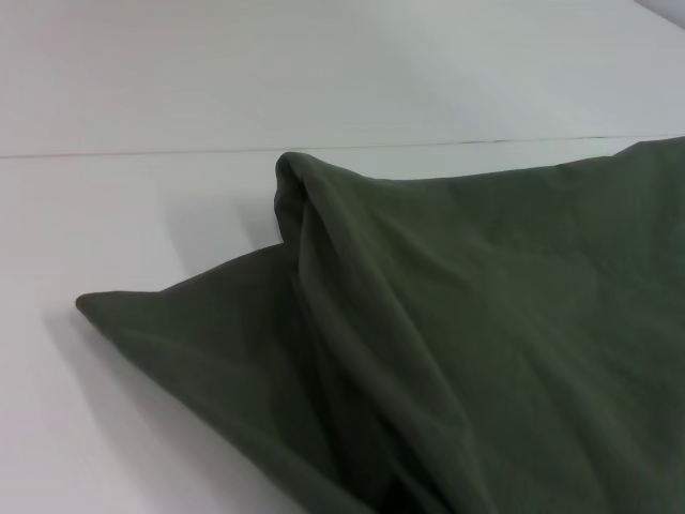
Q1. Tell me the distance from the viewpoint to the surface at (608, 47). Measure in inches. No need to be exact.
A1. around 31 inches

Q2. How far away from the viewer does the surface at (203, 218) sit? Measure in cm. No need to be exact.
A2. around 35 centimetres

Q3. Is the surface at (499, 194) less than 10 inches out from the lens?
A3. no

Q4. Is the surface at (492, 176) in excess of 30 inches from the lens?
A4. no

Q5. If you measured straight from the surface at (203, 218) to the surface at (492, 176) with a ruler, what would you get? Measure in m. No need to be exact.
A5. around 0.21 metres

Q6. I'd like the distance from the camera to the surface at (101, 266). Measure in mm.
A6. around 301 millimetres

